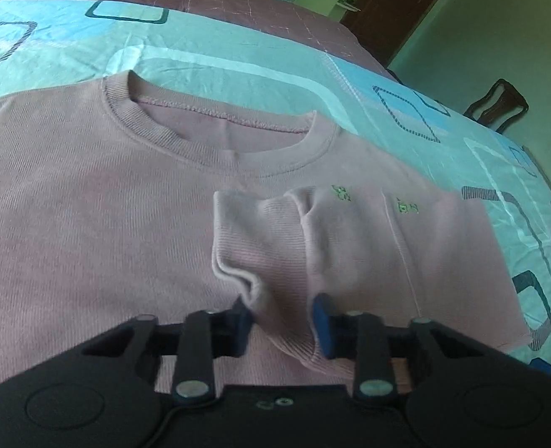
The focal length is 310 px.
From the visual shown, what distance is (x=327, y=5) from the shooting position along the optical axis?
2014mm

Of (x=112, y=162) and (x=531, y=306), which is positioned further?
(x=531, y=306)

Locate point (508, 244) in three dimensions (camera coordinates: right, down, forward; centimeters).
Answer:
(33.3, 3.0, 35.7)

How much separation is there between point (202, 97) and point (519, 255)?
467mm

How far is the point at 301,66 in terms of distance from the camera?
36.6cm

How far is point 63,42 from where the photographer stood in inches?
8.50

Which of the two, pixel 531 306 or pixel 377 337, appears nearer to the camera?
pixel 377 337

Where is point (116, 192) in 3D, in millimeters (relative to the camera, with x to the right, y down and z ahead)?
(-89, -17, 157)

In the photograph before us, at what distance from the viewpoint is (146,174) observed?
0.17m

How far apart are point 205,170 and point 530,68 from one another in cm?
286.8

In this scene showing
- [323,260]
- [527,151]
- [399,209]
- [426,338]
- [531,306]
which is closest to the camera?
[426,338]

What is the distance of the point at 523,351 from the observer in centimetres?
23.8

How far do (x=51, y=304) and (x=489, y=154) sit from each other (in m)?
0.74

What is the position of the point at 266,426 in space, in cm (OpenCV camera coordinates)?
(-0.2, 3.8, 5.0)

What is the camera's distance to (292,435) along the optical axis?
0.156 ft

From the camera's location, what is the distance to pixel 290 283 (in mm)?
154

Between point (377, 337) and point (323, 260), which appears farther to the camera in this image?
point (323, 260)

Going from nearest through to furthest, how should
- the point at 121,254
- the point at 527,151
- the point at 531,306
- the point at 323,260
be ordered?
the point at 121,254, the point at 323,260, the point at 531,306, the point at 527,151

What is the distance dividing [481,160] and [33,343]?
2.161 feet

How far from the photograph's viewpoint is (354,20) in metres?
2.55

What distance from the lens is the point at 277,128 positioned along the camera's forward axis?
0.848ft

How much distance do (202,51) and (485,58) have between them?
2.96 metres

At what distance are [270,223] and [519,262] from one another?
0.40 meters
